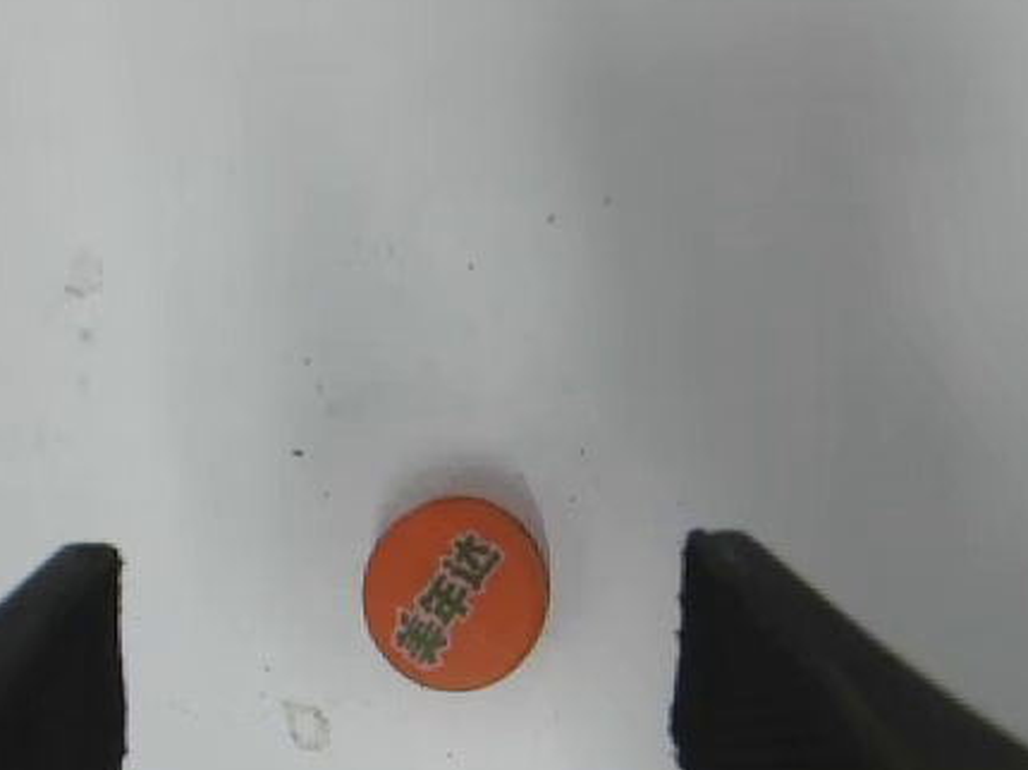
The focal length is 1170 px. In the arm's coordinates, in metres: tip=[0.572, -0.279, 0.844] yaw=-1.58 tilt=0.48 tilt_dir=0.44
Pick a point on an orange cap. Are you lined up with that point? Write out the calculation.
Orange cap: at (460, 572)
Spot straight below the gripper: (473, 555)
Offset right in the image: about -0.002 m
Offset up in the image: about -0.003 m
Image right, in the arm's axes = (cos(yaw), sin(yaw)) = (cos(-1.58), sin(-1.58)) = (-0.009, -1.000)
Image up, in the arm's axes = (-sin(yaw), cos(yaw)) = (1.000, -0.009)
Move = offset right * image right + offset up * image up = -0.002 * (-0.009, -1.000) + (-0.003) * (1.000, -0.009) = (-0.003, 0.002) m
Target = tip + move = (0.572, -0.279) + (-0.003, 0.002) = (0.569, -0.277) m
Length of the move = sqrt((-0.003)^2 + 0.002^2) = 0.004 m
Lined up (within 0.02 m)? 0.004 < 0.02, so yes
